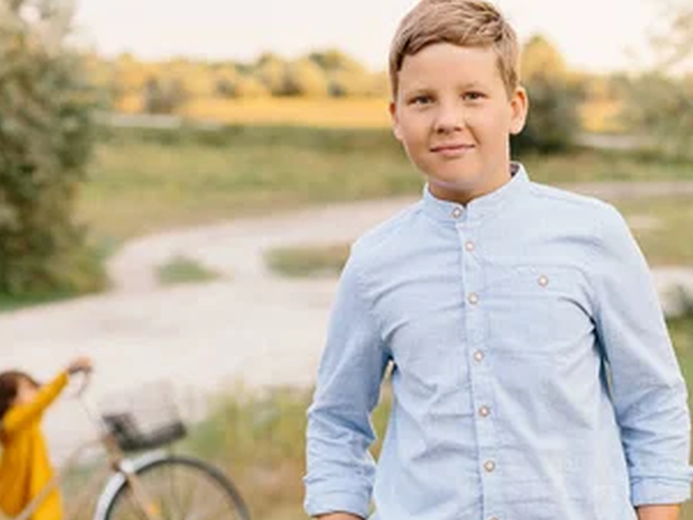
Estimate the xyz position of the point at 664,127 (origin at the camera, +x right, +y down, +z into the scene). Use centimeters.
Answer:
(331, -138, 1280)

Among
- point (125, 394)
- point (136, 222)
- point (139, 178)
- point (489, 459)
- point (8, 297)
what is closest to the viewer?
point (489, 459)

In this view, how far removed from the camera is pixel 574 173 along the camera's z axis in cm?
3443

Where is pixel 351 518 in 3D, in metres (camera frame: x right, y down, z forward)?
(0.01, 0.45, 2.18)

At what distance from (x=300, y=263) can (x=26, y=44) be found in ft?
15.7

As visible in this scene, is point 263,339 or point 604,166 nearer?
point 263,339

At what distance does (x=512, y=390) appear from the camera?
2026 millimetres

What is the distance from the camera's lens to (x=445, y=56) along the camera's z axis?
2.00m

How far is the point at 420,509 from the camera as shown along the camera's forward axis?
2.06 metres

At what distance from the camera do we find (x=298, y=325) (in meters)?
13.0

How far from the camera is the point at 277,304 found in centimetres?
1438

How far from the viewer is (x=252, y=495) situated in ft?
22.3

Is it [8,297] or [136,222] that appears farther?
[136,222]

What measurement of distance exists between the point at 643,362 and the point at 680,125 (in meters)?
11.1

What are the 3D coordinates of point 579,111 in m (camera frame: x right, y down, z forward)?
(7.14, -4.56, 37.85)

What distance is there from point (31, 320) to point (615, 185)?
21835 mm

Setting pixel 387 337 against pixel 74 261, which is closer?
pixel 387 337

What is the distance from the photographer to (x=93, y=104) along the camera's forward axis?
16404mm

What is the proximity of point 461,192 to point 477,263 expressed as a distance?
0.13m

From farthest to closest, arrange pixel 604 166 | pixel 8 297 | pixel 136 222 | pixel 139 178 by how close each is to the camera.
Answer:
pixel 604 166
pixel 139 178
pixel 136 222
pixel 8 297

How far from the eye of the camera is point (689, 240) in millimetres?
20355

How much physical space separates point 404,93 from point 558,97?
35945mm

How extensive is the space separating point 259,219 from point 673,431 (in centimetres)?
2279
